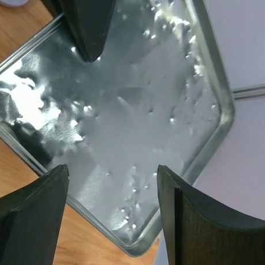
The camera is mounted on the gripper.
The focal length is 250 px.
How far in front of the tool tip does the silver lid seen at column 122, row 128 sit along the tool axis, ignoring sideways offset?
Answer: approx. 4.0 cm
